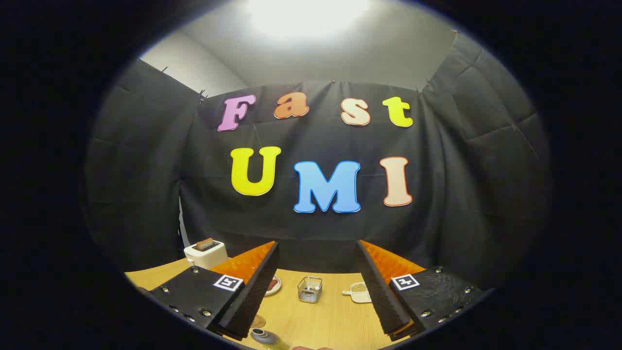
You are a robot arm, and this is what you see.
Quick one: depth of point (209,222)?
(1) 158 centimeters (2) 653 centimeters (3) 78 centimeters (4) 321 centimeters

3

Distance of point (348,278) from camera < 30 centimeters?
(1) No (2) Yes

1

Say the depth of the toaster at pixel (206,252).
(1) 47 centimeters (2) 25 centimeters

1

